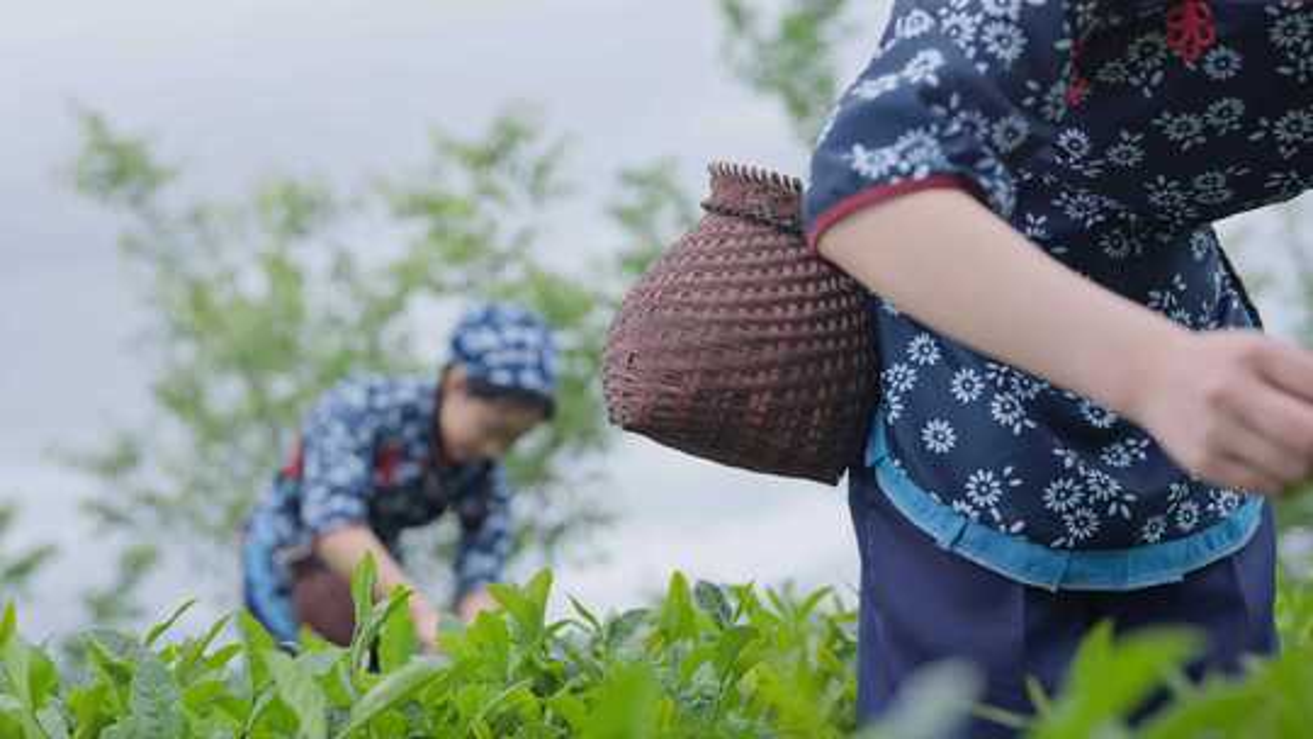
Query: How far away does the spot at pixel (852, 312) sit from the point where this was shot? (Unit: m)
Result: 2.07 metres
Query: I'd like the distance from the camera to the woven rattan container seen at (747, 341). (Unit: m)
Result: 2.05 metres
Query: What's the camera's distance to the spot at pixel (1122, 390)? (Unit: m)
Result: 1.58 metres
